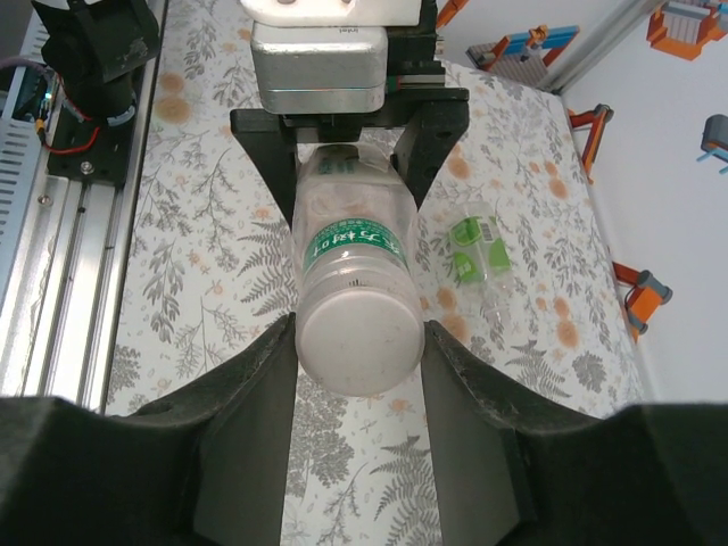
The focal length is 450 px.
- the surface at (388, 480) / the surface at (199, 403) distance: 438 mm
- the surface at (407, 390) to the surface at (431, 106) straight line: 382 mm
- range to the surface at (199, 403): 78 mm
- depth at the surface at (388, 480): 466 mm
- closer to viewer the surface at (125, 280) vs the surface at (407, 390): The surface at (125, 280)
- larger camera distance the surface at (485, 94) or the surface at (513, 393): The surface at (485, 94)
